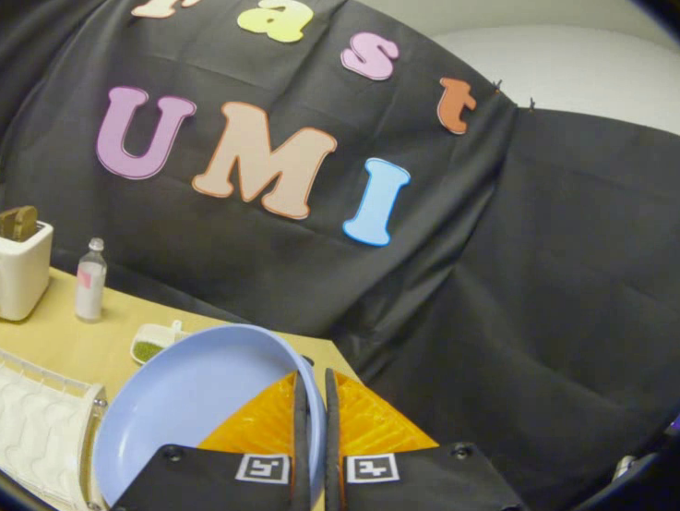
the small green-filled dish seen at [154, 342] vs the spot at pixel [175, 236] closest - The small green-filled dish seen at [154, 342].
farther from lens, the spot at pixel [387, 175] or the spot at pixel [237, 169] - The spot at pixel [387, 175].
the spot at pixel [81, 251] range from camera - 27.2 inches.
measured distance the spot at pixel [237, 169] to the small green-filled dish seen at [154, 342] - 22.9 inches.
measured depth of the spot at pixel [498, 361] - 31.5 inches.
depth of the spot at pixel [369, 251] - 39.6 inches.
